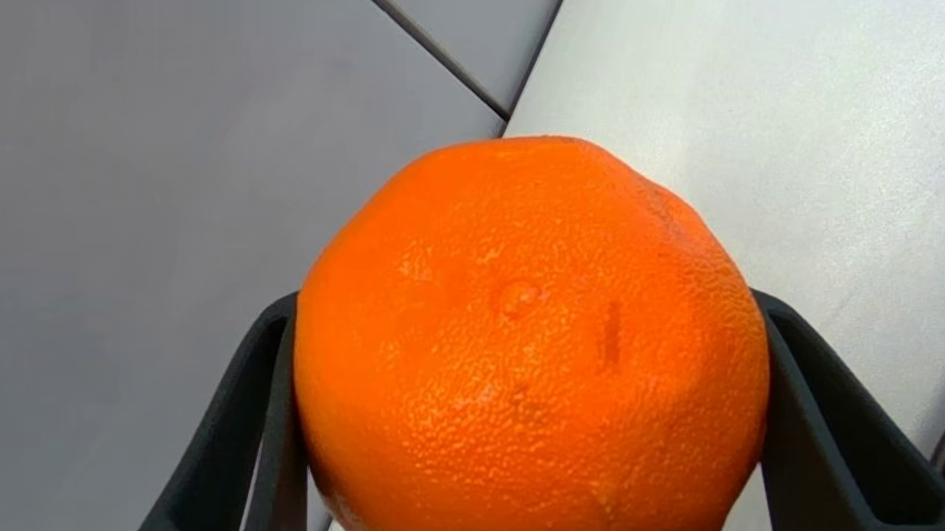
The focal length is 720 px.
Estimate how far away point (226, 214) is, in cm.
18.2
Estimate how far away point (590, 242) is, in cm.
8.5
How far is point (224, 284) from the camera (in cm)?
19.1
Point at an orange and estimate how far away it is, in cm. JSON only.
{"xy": [535, 352], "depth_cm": 7.8}
